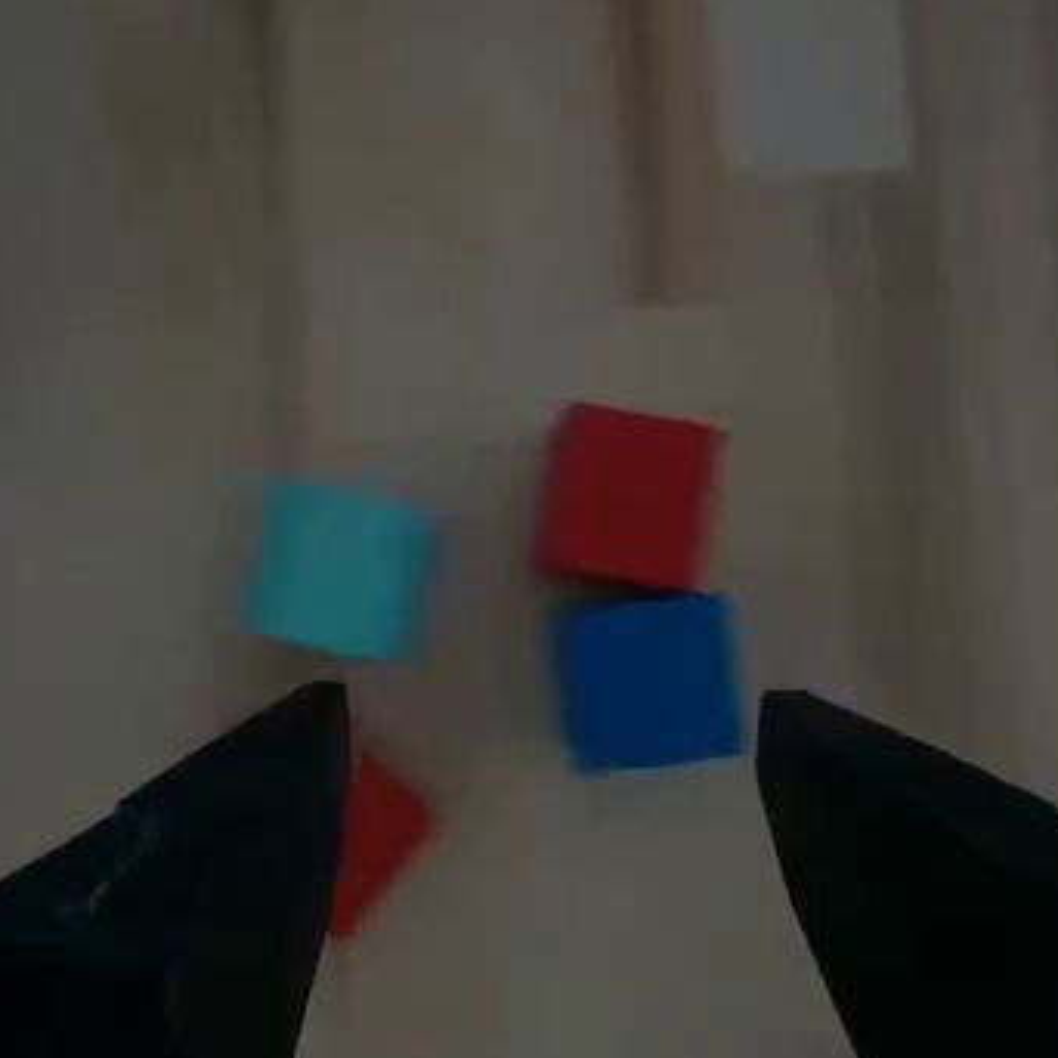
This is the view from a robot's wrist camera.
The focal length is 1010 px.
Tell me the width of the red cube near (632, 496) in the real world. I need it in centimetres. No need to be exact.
around 3 centimetres
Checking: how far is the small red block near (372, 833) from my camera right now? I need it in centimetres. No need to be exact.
around 19 centimetres
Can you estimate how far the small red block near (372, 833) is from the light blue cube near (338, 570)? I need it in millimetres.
around 50 millimetres
